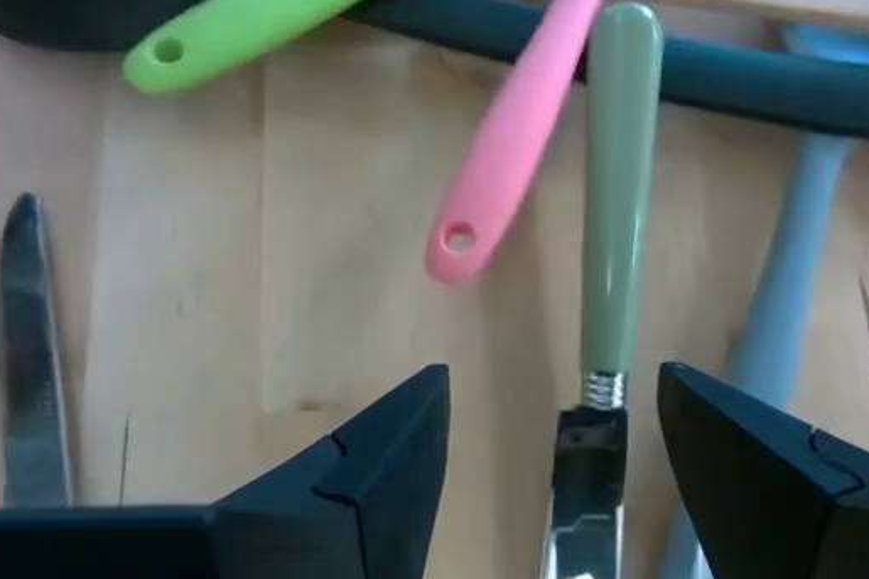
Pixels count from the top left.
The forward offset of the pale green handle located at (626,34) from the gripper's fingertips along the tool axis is 6.5 cm.
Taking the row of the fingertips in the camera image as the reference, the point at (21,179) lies above it.
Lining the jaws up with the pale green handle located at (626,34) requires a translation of 1.9 cm right and 7.0 cm up.
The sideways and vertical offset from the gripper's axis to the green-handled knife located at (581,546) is 0.6 cm right and 4.7 cm down.
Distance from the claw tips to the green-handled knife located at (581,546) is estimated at 4.8 cm.
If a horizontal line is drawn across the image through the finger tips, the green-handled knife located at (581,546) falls below it.
